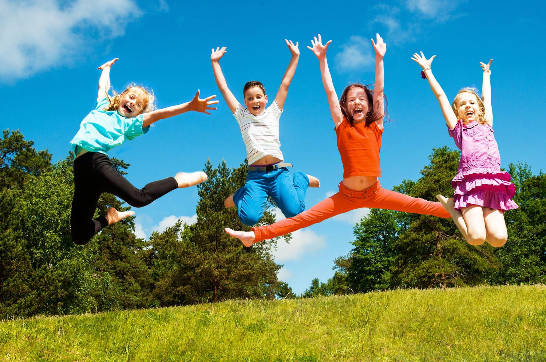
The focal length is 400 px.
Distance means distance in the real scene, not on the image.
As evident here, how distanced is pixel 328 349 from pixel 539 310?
3.93 metres

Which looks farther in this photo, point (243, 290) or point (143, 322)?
point (243, 290)

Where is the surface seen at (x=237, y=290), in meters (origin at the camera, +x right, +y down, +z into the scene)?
(-2.20, 6.77, 25.03)

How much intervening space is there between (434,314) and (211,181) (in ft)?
66.1

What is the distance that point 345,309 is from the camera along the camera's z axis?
24.8 feet

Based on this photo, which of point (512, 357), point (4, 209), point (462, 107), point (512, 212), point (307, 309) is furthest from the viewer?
point (512, 212)

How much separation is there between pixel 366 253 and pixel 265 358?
97.6ft

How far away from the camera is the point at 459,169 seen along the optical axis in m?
6.20

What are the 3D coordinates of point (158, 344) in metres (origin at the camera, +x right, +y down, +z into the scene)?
(-1.55, 2.22, 5.50)

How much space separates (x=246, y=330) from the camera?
242 inches

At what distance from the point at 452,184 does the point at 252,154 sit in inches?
125

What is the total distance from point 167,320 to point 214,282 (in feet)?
58.1

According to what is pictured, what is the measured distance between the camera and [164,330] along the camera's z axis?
19.5ft

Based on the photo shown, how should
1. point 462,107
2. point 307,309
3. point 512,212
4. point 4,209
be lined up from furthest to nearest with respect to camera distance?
point 512,212 > point 4,209 > point 307,309 > point 462,107

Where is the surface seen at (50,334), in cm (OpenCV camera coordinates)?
(-313, 216, 568)

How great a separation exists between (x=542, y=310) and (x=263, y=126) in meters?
5.69

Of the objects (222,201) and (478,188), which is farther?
(222,201)

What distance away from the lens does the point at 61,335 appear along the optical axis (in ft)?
18.5

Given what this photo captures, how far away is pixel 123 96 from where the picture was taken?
6.03 meters

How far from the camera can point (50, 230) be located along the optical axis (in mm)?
24688

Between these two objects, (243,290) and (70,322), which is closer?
(70,322)

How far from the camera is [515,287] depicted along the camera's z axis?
948cm

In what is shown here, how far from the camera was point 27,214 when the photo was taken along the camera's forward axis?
976 inches
